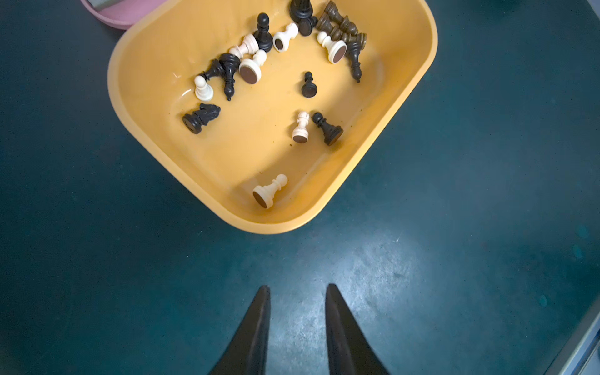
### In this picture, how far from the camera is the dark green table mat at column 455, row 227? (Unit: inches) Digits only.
9.0

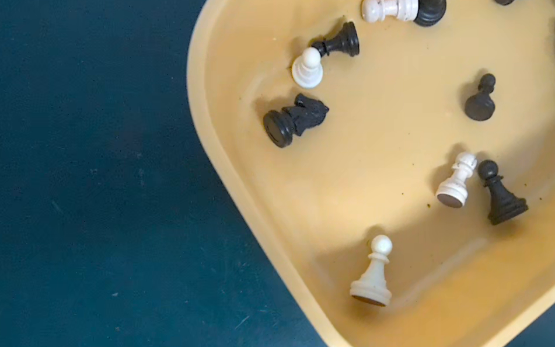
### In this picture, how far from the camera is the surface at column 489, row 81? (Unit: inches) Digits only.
8.0

